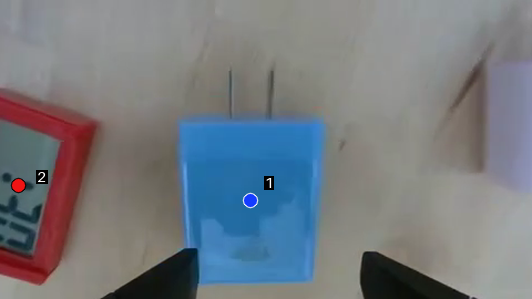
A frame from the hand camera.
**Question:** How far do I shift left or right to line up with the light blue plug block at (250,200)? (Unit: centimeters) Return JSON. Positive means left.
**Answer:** {"left_cm": 0.8}

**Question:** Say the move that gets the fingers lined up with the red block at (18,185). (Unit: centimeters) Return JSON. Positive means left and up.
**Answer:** {"left_cm": 8.8, "up_cm": 1.9}

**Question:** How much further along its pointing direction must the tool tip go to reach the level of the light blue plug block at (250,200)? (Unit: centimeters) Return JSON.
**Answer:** {"answer_cm": 1.0}

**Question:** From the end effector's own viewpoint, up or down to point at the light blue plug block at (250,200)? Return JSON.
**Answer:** {"answer": "up"}

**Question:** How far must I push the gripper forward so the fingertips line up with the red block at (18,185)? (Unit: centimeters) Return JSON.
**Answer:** {"answer_cm": 2.0}

